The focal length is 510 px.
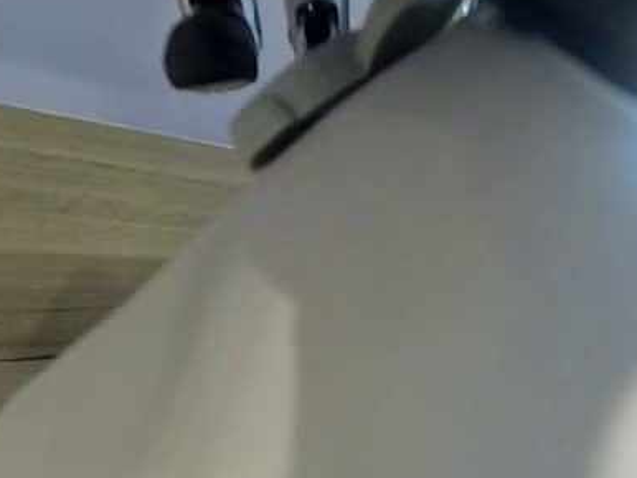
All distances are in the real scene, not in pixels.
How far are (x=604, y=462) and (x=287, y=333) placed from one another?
5.1 cm

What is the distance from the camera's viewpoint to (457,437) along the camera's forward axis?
7.1cm

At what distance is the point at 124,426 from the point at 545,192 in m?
0.098

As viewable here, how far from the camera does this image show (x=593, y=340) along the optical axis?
0.069 metres

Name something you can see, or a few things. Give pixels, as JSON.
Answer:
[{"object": "slipper", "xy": [446, 348]}]

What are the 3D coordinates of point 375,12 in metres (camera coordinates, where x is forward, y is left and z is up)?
(0.099, -0.011, 0.044)

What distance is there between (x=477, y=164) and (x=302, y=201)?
0.033m

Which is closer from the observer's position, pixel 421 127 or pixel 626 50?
pixel 626 50

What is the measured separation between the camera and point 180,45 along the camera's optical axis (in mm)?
108

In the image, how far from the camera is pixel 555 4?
0.215ft

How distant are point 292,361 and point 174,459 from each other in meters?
0.035

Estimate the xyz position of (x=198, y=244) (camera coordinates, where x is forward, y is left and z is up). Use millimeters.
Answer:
(114, 26, -1)

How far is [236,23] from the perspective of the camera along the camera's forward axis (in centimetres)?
10.9

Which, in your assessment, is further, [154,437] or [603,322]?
[154,437]

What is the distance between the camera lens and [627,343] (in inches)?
2.71

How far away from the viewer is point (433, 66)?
0.090m

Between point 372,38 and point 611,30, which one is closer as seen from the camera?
point 611,30

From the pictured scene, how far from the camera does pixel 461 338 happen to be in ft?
0.241
